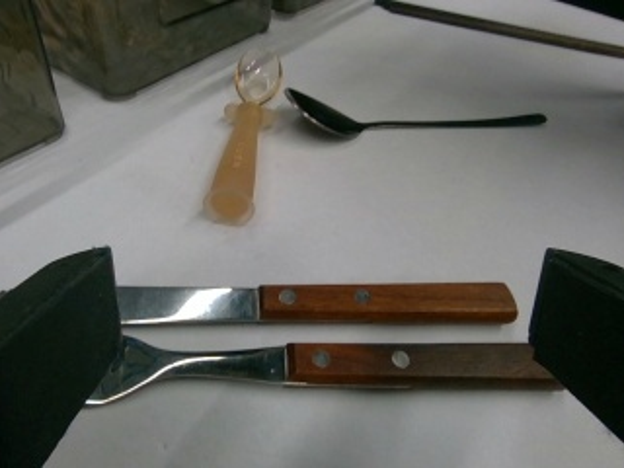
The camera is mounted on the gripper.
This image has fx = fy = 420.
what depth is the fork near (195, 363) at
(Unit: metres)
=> 0.134 meters
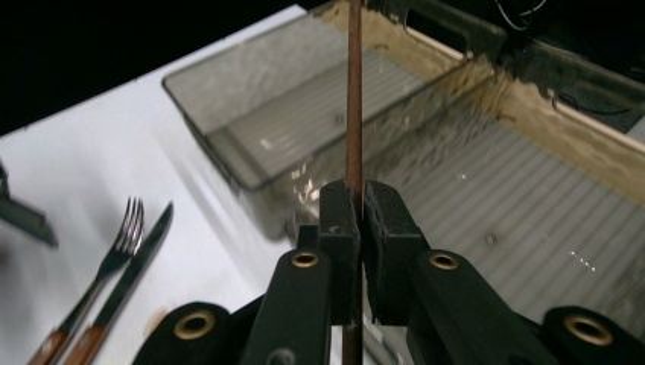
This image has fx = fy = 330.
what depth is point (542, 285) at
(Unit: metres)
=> 0.228 meters
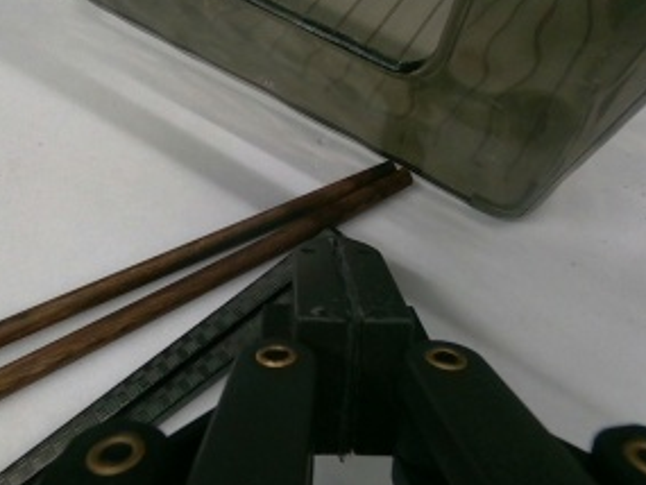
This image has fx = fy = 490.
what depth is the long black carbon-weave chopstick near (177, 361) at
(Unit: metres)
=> 0.087 meters
